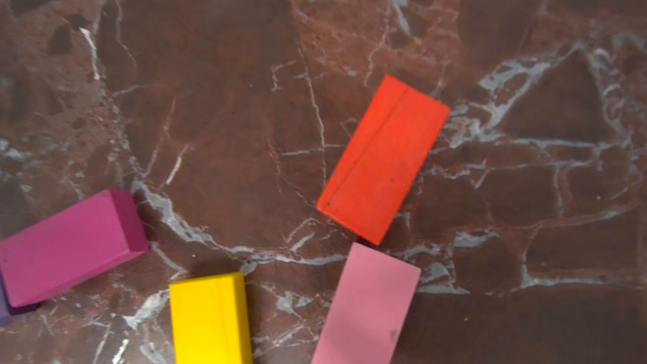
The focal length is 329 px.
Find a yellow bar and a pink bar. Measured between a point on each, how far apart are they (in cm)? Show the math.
Yellow bar: pixel (213, 348), depth: about 13.7 cm
Pink bar: pixel (363, 328), depth: about 13.0 cm
Gap in the image plane: about 6.2 cm
Depth gap = 13.7 - 13.0 = 0.7 cm
Distance = sqrt(gap in the image plane^2 + depth gap^2) = sqrt(6.2^2 + 0.7^2) = 6.2 cm
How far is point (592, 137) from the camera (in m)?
0.140
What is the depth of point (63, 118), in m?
0.165
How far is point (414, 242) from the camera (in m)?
0.145
